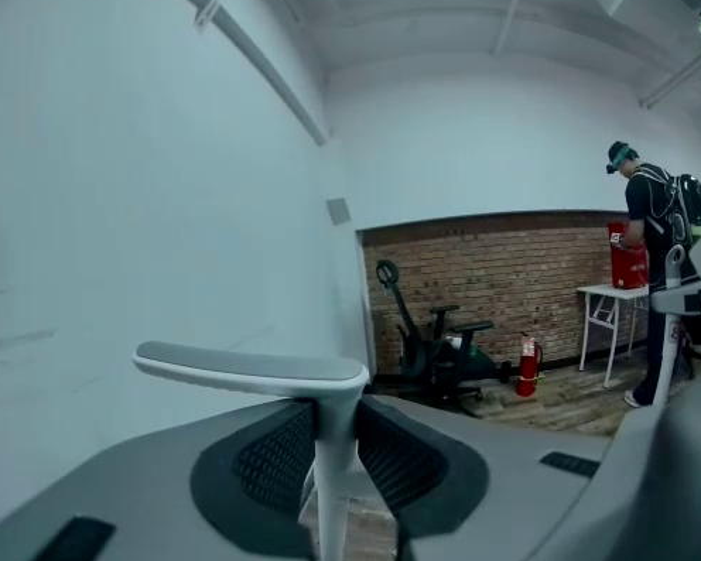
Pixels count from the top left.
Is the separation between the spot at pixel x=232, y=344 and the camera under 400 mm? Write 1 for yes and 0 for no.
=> 0
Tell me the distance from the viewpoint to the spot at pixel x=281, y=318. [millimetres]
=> 847 mm from the camera.
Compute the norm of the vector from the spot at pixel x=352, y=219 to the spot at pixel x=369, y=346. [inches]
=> ~43.1 in
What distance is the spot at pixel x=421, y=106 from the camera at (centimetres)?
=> I'd say 154.8 cm.
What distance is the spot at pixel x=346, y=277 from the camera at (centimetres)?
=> 172.5 cm, roughly.
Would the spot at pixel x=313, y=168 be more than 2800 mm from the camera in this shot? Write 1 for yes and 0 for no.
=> 0
